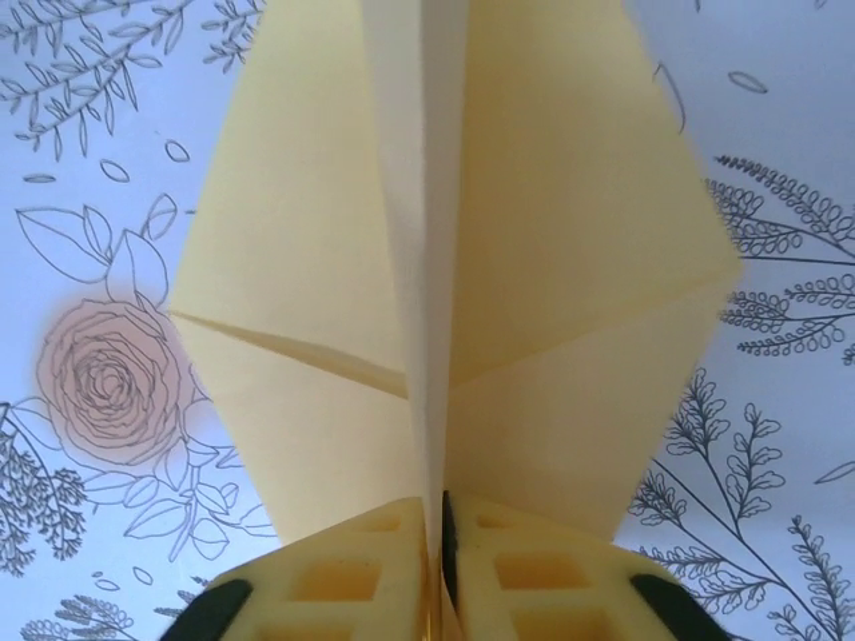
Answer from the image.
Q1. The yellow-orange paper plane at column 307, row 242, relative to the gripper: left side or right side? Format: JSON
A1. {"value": "left"}

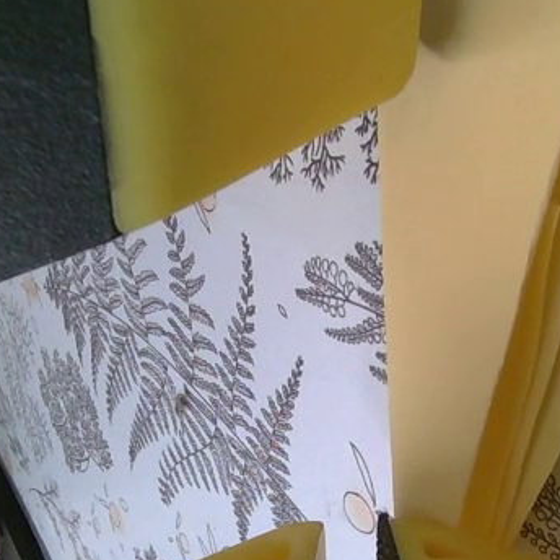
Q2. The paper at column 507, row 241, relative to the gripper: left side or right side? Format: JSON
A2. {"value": "right"}

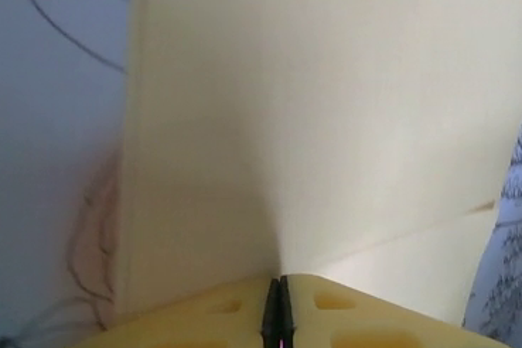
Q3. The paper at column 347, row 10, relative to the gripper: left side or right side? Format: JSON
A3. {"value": "right"}

